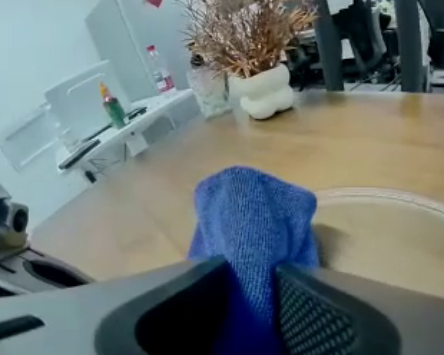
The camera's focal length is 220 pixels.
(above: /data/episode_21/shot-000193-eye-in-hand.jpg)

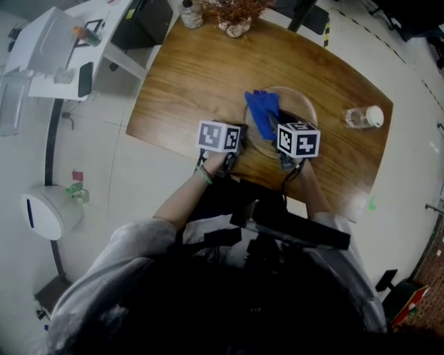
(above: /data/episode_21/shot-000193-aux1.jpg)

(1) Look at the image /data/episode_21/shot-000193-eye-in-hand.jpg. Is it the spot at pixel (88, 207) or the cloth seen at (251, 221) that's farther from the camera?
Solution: The spot at pixel (88, 207).
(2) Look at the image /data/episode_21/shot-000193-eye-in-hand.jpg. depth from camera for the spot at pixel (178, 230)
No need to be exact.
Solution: Roughly 9 in.
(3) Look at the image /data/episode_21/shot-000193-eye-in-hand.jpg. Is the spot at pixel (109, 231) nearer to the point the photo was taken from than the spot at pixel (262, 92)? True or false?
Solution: True.
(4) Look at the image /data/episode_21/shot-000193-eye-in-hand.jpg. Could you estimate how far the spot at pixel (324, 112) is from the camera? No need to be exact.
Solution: Roughly 12 in.
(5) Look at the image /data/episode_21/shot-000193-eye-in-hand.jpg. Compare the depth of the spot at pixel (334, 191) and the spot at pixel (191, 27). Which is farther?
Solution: The spot at pixel (191, 27).
